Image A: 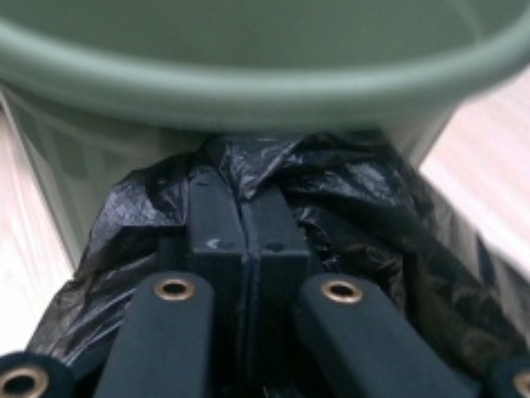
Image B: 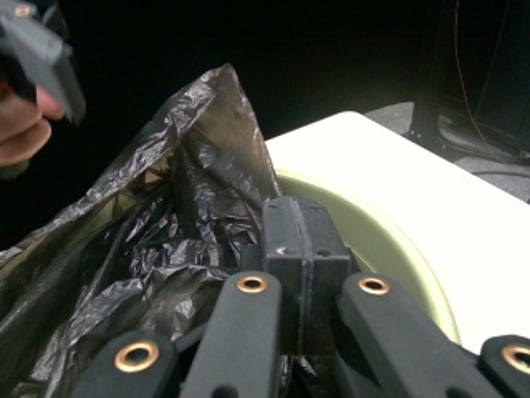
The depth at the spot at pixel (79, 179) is 1.200 m.
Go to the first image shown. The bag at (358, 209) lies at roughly 0.097 m from the camera.
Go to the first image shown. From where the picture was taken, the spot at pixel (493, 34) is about 0.191 m away.
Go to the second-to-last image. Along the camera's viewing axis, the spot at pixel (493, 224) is 0.373 m out.
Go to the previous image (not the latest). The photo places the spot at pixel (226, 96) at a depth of 0.094 m.
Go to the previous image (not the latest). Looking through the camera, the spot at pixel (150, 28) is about 0.271 m away.
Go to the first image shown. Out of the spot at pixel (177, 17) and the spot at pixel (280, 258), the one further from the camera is the spot at pixel (177, 17).
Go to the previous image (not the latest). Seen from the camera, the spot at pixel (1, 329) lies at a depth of 0.253 m.
